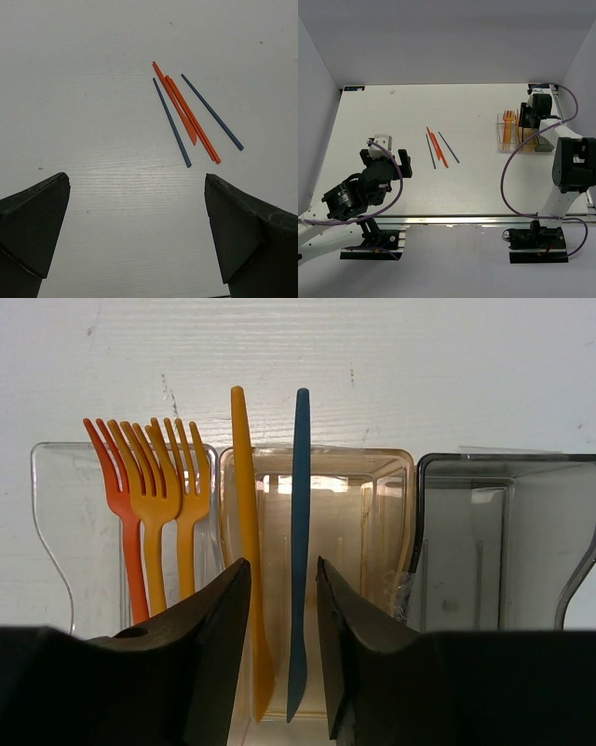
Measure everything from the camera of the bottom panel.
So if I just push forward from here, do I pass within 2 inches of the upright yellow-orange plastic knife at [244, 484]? Yep
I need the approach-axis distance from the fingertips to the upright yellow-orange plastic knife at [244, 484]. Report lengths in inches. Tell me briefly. 1.1 inches in the pointing direction.
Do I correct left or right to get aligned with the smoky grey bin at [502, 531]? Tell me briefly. It's right for the smoky grey bin at [502, 531].
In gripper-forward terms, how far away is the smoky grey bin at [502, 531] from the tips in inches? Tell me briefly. 2.0 inches forward.
